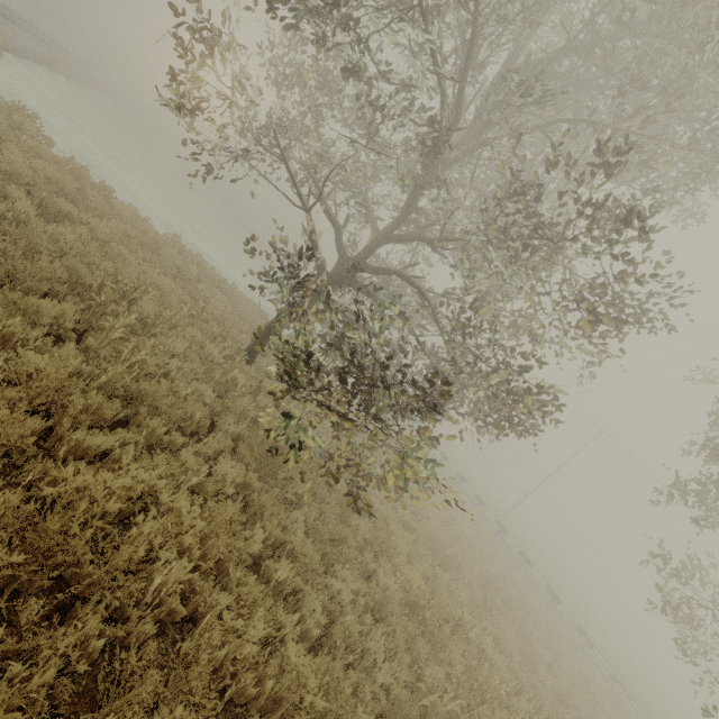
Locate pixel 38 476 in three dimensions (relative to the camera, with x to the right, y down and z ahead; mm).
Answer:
(-3006, 1100, 3369)

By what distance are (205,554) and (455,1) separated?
30.9ft

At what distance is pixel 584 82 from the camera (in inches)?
362

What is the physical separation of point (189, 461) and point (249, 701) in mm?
2818

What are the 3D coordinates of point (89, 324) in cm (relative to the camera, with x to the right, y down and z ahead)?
(-445, -58, 592)

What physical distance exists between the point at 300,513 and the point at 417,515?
7005 mm

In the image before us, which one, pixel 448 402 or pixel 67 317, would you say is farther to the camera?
pixel 448 402

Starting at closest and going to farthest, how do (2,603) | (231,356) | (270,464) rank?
(2,603) < (270,464) < (231,356)

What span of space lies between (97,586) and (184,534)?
872mm

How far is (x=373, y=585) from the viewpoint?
6.52 meters

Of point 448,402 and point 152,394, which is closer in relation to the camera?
point 152,394

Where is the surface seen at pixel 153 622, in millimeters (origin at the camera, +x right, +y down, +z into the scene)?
(-1800, 2300, 3139)

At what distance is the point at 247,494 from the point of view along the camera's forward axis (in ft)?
19.7

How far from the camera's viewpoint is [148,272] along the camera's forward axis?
9.14 m

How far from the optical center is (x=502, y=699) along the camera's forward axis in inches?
265

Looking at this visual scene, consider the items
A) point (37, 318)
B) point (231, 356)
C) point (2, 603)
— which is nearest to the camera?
point (2, 603)

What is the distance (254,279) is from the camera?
94.2 ft

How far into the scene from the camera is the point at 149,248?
10680 mm

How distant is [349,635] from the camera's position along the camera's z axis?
5102 mm

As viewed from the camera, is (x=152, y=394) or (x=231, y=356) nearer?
(x=152, y=394)

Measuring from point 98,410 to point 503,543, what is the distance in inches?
947

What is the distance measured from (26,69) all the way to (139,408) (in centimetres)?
2658

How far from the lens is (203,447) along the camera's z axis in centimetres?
595
